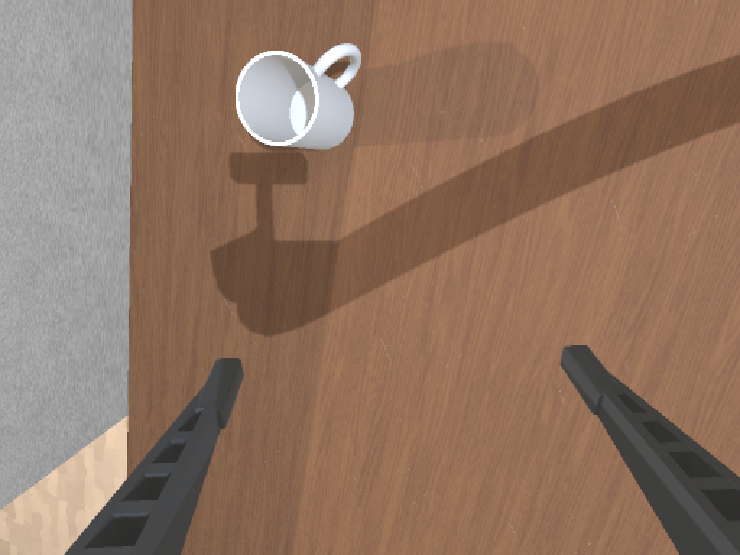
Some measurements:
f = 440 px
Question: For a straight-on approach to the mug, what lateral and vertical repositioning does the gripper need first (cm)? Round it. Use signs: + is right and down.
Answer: (-8, -4)

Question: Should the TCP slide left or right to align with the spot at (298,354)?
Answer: left

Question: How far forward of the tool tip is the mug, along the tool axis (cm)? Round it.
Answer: 39

